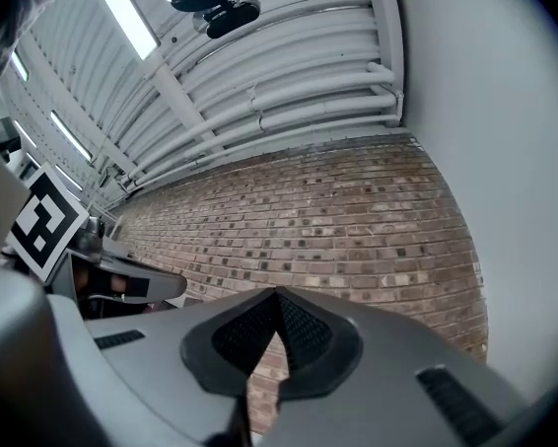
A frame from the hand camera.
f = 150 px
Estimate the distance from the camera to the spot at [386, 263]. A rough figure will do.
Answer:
~54 cm
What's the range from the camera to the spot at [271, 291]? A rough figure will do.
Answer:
~10 cm
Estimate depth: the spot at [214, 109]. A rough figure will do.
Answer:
~122 cm
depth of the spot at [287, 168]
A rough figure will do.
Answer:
~104 cm
